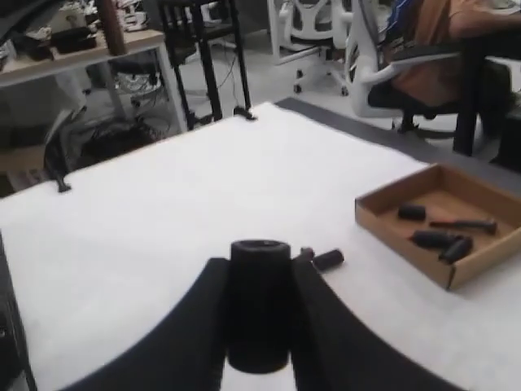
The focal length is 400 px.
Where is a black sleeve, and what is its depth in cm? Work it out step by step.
Location: (258, 314)
Endpoints: (258, 373), (264, 240)
Size in pixels = √((264 - 258)² + (373 - 240)²) = 133 px
Physical size ≈ 3.5 cm
Depth = focal length × physical size / size in pixels = 400 × 3.5 / 133 = 10.5 cm
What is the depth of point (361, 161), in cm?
68.0
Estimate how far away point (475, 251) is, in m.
0.472
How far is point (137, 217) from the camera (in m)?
0.614
